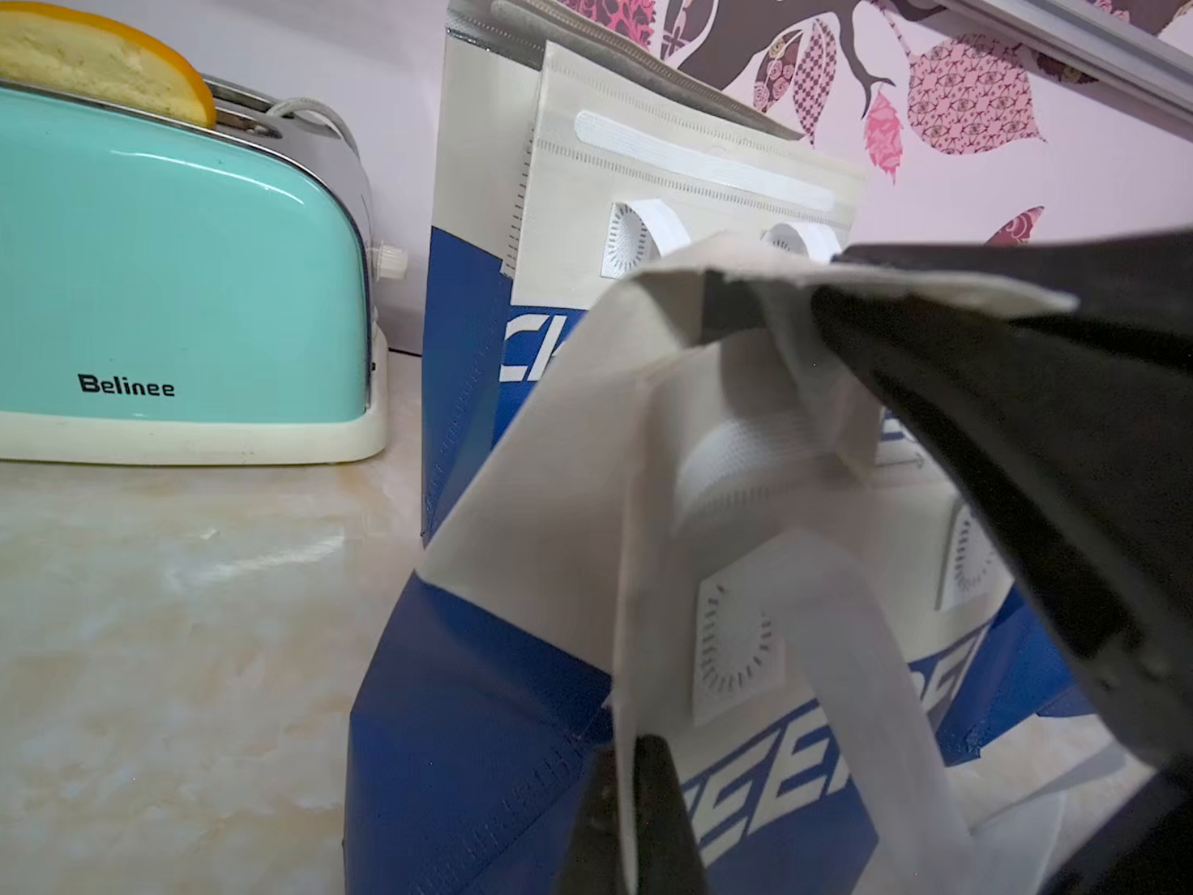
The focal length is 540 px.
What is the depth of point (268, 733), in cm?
25.3
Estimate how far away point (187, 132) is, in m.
0.273
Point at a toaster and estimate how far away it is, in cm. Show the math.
Location: (104, 271)
Opposite edges: (111, 104), (111, 462)
Span in pixels = 462 - 104 = 358 px
Physical span ~ 18.5 cm
Depth = focal length * physical span / span in pixels = 540 * 18.5 / 358 = 27.9 cm
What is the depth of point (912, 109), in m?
0.521
